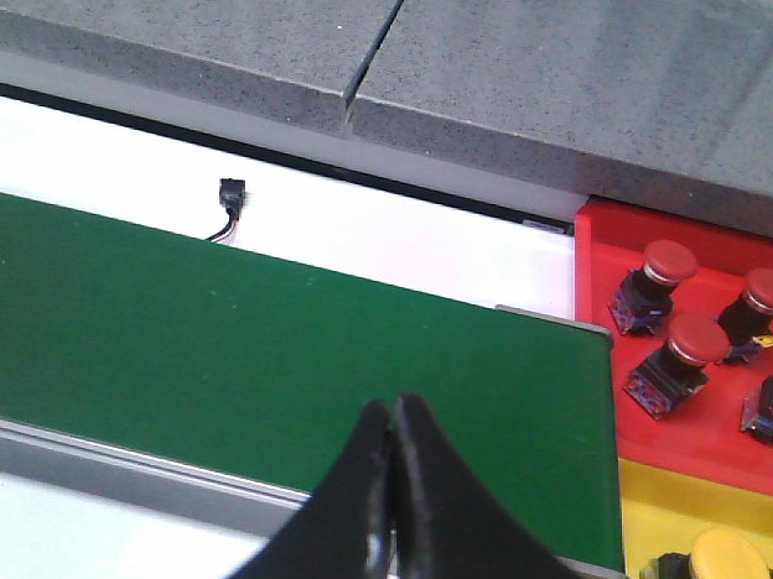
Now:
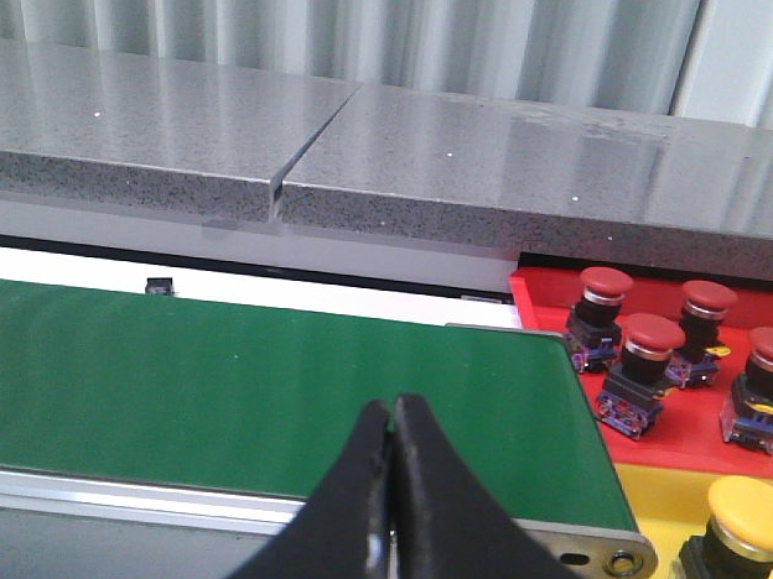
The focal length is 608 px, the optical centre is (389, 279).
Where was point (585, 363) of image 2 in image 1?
[629, 326]
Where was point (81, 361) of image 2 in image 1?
[168, 329]
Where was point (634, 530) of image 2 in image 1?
[620, 567]
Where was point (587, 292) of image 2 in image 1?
[647, 267]
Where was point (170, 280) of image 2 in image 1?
[243, 183]
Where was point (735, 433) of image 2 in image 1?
[752, 426]
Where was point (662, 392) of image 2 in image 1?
[691, 390]
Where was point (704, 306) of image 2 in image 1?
[762, 301]
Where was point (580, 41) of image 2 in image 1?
out of view
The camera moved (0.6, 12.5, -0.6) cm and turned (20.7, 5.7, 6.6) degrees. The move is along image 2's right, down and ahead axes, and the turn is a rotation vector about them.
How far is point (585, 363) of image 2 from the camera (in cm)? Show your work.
Match in image 1: (629, 326)
Lens distortion: small
With the camera's turn undone = (629, 326) rotated by (-20.7, -5.7, -6.6) degrees = (596, 530)
Shift in y = 530 - 363 = 167 px
Pixels from centre = 530 - 279 = 251 px
Depth = (focal length × move down - pixels from centre × move ahead) / shift = (608 × 12.5 - 251 × (-0.6)) / 167 = (7600 - (-150.6)) / 167 = 7750.6 / 167 = 46.4 cm
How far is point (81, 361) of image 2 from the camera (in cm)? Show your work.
Match in image 1: (168, 329)
Lens distortion: small
With the camera's turn undone = (168, 329) rotated by (-20.7, -5.7, -6.6) degrees = (88, 610)
Shift in y = 610 - 361 = 249 px
Pixels from centre = 610 - 279 = 331 px
Depth = (focal length × move down - pixels from centre × move ahead) / shift = (608 × 12.5 - 331 × (-0.6)) / 249 = (7600 - (-198.6)) / 249 = 7798.6 / 249 = 31.3 cm
